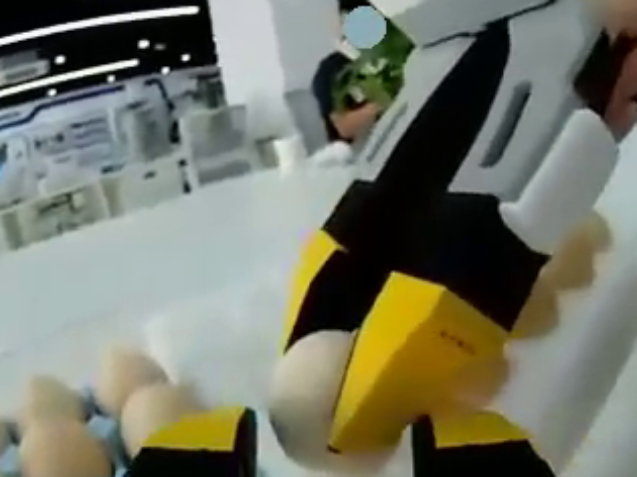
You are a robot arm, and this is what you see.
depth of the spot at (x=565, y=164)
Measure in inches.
3.2

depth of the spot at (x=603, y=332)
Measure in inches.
7.1

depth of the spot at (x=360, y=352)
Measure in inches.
3.8

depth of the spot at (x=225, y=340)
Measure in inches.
9.7

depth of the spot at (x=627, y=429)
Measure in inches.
5.6

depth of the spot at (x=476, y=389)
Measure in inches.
6.1

